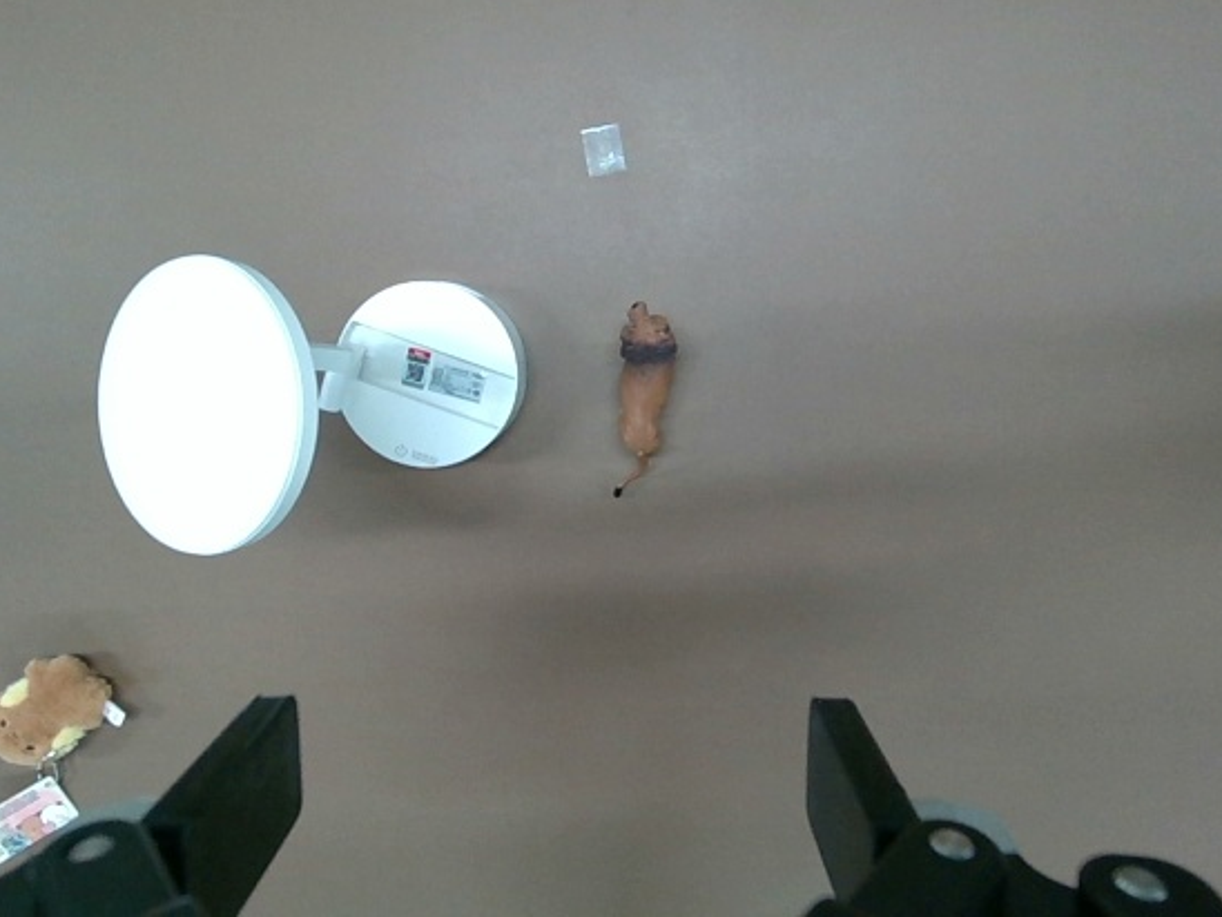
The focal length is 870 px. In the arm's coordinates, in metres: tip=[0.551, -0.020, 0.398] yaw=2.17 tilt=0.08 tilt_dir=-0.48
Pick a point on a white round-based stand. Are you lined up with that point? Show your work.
White round-based stand: pixel (210, 398)
Spot straight below the gripper: (636, 418)
Gap right in the image: about -0.155 m
Gap up in the image: about 0.041 m
Image right, in the arm's axes = (cos(yaw), sin(yaw)) = (cos(2.17), sin(2.17)) = (-0.564, 0.826)
Image up, in the arm's axes = (-sin(yaw), cos(yaw)) = (-0.826, -0.564)
Move = gap right * image right + gap up * image up = -0.155 * (-0.564, 0.826) + 0.041 * (-0.826, -0.564) = (0.054, -0.151) m
Target = tip + move = (0.551, -0.020) + (0.054, -0.151) = (0.605, -0.171) m
Length of the move = sqrt(0.054^2 + (-0.151)^2) = 0.160 m
Lined up (within 0.02 m)? 0.160 >= 0.02, so no
